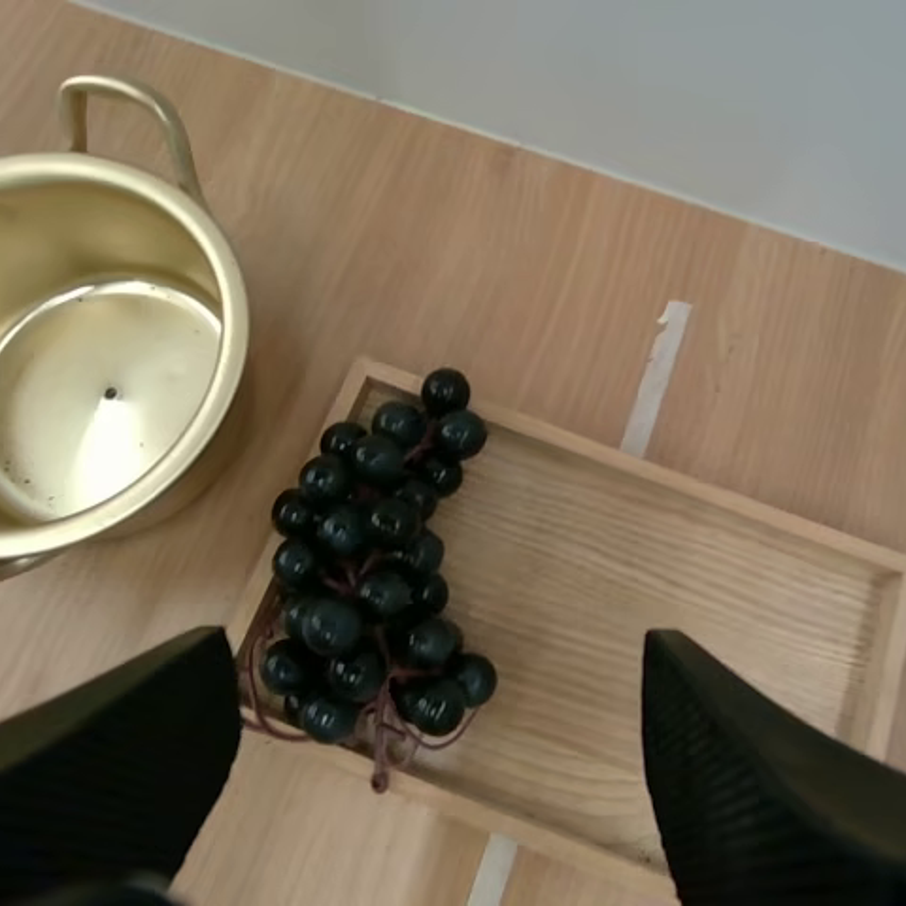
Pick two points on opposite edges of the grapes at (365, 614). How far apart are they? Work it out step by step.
True span ≈ 14.2 cm
Endpoints: (358, 423), (372, 787)
Span in pixels = sqrt((372 - 358)^2 + (787 - 423)^2) = 364 px
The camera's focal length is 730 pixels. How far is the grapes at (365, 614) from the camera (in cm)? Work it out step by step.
Distance = focal length * true span / span in pixels = 730 * 14.2 / 364 = 28.5 cm
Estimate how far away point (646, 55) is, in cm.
30.7
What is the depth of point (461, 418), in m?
0.296
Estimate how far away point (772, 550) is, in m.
0.322
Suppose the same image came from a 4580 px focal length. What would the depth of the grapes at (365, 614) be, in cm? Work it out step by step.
Distance = focal length * true span / span in pixels = 4580 * 14.2 / 364 = 178.7 cm
